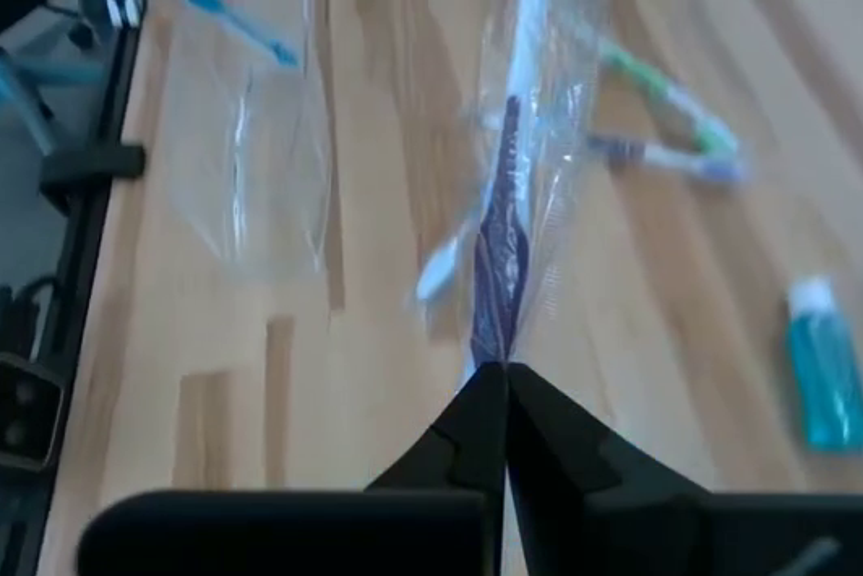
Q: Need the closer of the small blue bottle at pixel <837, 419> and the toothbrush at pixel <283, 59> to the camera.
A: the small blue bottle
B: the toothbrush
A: A
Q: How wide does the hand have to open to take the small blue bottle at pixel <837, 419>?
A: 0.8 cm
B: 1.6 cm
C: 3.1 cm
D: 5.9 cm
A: C
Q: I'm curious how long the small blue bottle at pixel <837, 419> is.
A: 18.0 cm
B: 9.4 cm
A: B
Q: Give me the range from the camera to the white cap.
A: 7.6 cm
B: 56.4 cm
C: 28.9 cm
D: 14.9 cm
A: C
